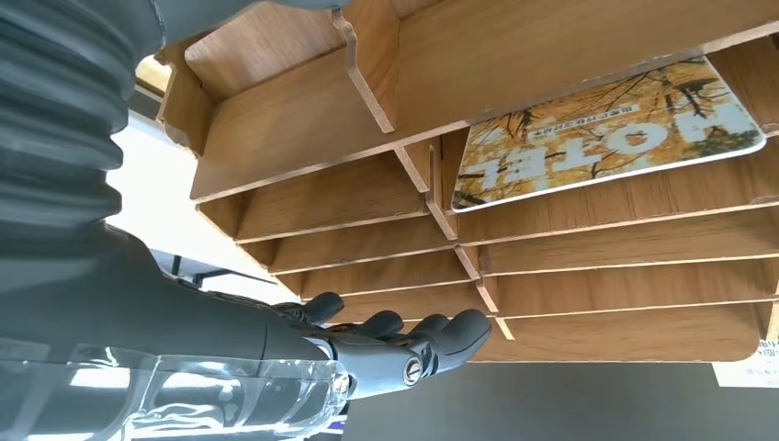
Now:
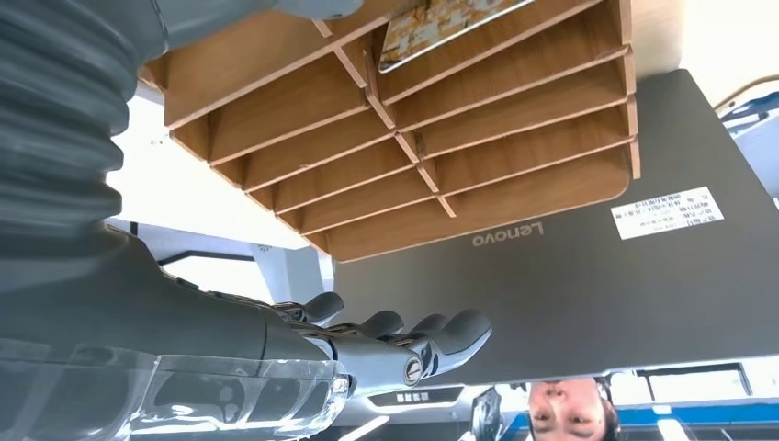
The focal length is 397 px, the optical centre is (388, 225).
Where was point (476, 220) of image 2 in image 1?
[539, 348]
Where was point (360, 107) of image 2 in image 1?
[417, 212]
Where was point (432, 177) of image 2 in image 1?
[492, 297]
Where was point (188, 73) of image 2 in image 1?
[227, 145]
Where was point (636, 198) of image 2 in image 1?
hidden
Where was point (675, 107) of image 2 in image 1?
out of view
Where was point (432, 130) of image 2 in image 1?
[501, 244]
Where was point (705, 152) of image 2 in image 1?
out of view
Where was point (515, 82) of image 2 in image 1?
[626, 214]
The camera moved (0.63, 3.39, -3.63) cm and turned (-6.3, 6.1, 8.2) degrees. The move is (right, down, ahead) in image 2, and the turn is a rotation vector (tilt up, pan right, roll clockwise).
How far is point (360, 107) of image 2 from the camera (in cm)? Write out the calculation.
Match in image 1: (417, 212)
Lens distortion: small
Without the rotation = (417, 212) rotated by (6.3, -6.1, -8.2) degrees = (370, 167)
Parallax in y = 167 - 107 = 60 px
Pixels from centre = 167 - 225 = -58 px
Depth = (focal length · move down - pixels from centre · move ahead) / parallax = (397 · 3.39 - (-58) · (-3.63)) / 60 = (1345.83 - 210.54) / 60 = 1135.29 / 60 = 18.9 cm
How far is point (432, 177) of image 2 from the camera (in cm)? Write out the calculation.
Match in image 1: (492, 297)
Lens distortion: small
Without the rotation = (492, 297) rotated by (6.3, -6.1, -8.2) degrees = (453, 240)
Parallax in y = 240 - 177 = 63 px
Pixels from centre = 240 - 225 = 15 px
Depth = (focal length · move down - pixels from centre · move ahead) / parallax = (397 · 3.39 - 15 · (-3.63)) / 63 = (1345.83 - (-54.45)) / 63 = 1400.28 / 63 = 22.2 cm
